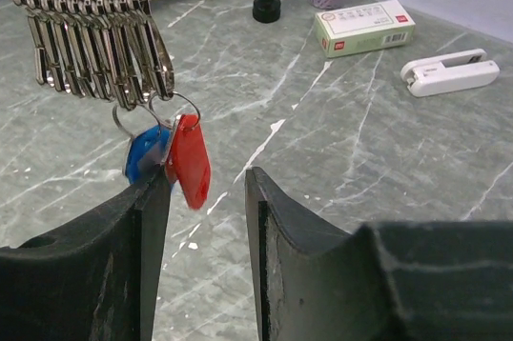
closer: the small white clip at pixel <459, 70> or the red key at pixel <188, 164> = The red key
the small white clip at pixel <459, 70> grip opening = 4.3 centimetres
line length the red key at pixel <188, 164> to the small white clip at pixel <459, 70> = 40.1 centimetres
